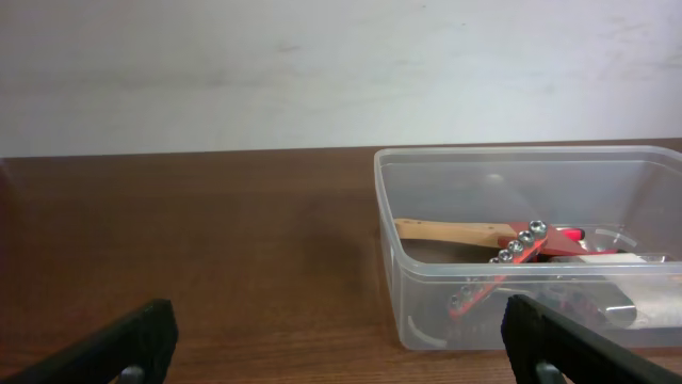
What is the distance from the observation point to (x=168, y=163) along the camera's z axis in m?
0.573

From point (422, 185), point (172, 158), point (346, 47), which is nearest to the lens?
point (422, 185)

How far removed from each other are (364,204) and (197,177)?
0.867ft

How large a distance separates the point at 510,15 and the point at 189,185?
22.02 inches

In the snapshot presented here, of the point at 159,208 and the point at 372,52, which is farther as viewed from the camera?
the point at 372,52

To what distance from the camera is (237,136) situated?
606 mm

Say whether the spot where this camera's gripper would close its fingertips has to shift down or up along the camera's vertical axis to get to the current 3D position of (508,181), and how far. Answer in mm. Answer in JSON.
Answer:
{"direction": "up", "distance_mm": 46}

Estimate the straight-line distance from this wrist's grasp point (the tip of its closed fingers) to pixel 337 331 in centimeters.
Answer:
21.1

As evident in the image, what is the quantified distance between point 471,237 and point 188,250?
307mm

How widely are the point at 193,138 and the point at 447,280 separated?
52.7 cm

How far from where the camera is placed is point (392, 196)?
15.22 inches

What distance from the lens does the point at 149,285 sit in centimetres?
33.5

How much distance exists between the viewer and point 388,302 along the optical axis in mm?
317

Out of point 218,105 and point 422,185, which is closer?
point 422,185

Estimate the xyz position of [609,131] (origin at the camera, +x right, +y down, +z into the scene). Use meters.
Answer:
(0.507, -0.116, 0.649)

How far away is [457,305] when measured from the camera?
22.9 cm

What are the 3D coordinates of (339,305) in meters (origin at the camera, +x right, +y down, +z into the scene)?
(-0.002, 0.102, 0.313)

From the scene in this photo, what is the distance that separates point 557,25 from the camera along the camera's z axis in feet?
1.798

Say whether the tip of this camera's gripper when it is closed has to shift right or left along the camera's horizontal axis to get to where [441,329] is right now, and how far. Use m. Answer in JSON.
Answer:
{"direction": "right", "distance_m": 0.073}

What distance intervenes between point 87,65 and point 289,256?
461 millimetres

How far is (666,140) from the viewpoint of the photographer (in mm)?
646

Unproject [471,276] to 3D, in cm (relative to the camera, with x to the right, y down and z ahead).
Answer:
(7.9, 5.1, 21.0)

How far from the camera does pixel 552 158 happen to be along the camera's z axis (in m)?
0.367

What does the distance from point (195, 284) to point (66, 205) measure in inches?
10.69

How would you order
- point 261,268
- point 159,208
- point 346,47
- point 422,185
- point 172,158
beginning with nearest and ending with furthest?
1. point 261,268
2. point 422,185
3. point 159,208
4. point 346,47
5. point 172,158

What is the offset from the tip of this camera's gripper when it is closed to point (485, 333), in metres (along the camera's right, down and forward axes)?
(0.107, 0.070, 0.158)

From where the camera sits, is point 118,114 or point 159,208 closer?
point 159,208
